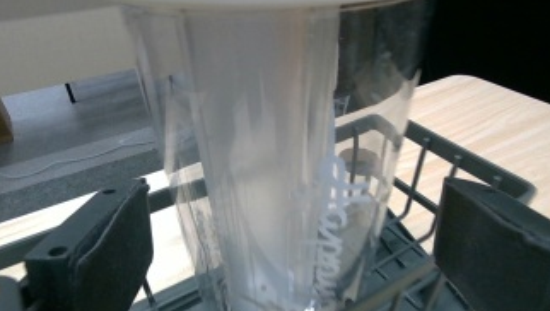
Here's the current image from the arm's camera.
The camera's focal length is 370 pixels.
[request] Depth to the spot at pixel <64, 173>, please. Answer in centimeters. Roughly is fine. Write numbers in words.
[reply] one hundred thirty-nine centimetres
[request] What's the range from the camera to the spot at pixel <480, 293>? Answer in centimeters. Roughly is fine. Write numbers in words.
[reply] eight centimetres
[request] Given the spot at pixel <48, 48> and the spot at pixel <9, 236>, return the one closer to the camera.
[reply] the spot at pixel <9, 236>
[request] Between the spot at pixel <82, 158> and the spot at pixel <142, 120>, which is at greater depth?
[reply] the spot at pixel <142, 120>
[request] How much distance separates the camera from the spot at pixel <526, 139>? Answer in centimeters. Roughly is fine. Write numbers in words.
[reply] thirty-eight centimetres
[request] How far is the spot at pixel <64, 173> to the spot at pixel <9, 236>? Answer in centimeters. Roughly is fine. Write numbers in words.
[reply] one hundred twenty-six centimetres
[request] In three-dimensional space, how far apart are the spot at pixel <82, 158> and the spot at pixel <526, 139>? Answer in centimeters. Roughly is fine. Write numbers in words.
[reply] one hundred fifty centimetres
